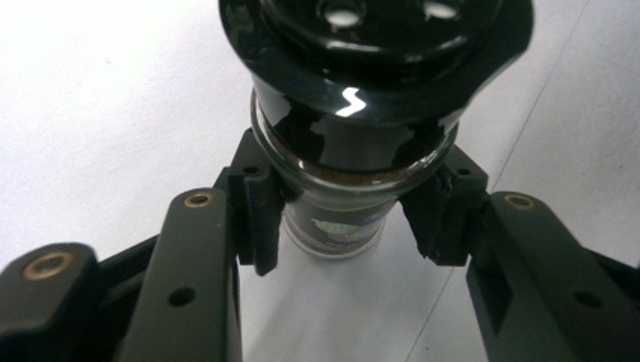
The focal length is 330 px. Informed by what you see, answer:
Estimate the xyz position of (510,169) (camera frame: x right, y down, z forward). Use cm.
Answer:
(8.6, -0.5, 14.7)

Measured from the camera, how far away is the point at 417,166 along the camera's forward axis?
2.11 inches

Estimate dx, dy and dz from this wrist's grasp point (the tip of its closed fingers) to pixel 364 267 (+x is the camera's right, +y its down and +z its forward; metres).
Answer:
(0.013, 0.039, 0.022)

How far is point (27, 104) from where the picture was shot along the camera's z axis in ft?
0.516

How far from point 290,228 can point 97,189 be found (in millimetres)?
93

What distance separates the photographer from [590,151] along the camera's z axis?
15.1cm

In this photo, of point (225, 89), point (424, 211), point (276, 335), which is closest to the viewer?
point (424, 211)

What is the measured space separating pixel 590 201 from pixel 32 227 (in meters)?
0.238

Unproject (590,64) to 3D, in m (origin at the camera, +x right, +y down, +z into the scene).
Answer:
(0.143, -0.062, 0.172)

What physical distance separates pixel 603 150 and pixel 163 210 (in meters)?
0.200

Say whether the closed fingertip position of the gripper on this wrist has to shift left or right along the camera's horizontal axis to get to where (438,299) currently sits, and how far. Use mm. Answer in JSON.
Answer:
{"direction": "right", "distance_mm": 41}

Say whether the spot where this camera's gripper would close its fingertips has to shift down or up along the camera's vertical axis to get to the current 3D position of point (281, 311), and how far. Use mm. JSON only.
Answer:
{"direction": "down", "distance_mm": 54}

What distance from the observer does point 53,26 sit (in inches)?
6.95

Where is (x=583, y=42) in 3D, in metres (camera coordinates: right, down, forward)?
(0.144, -0.076, 0.178)

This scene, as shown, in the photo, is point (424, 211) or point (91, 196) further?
point (91, 196)

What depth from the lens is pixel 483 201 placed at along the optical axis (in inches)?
2.41

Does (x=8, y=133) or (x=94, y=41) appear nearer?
(x=8, y=133)

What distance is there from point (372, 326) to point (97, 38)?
19.7 cm

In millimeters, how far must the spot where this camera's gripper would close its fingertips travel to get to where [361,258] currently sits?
44

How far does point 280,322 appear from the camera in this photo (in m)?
0.122

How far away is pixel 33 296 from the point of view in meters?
0.036

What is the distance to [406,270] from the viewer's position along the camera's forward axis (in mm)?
129

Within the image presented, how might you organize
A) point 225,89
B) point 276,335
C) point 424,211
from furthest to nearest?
1. point 225,89
2. point 276,335
3. point 424,211

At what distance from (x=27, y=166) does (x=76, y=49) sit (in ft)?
0.224

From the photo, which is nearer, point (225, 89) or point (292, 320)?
point (292, 320)

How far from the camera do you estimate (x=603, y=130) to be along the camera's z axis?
15.6 centimetres
